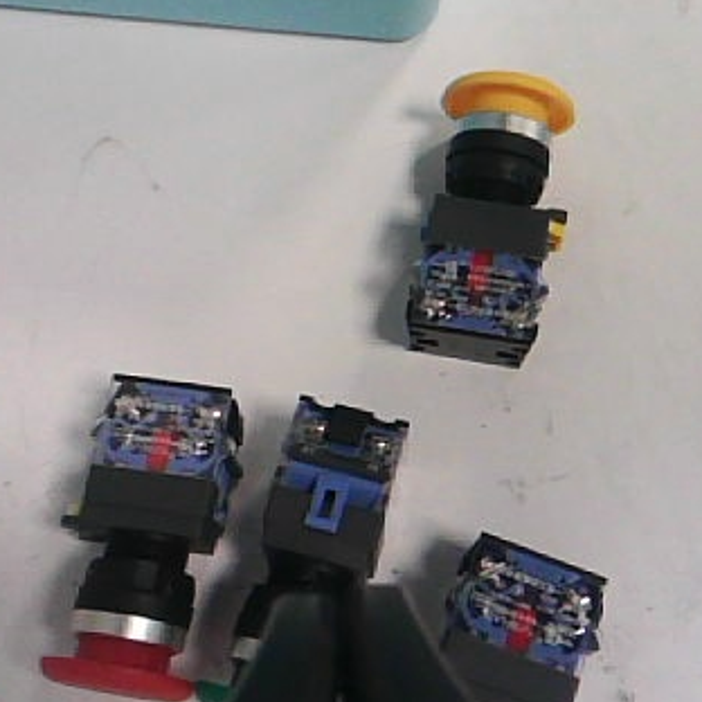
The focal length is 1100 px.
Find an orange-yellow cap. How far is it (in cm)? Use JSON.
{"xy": [489, 91], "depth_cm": 31.1}
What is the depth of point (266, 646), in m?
0.088
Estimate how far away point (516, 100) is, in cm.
31.0
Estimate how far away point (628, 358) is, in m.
0.318
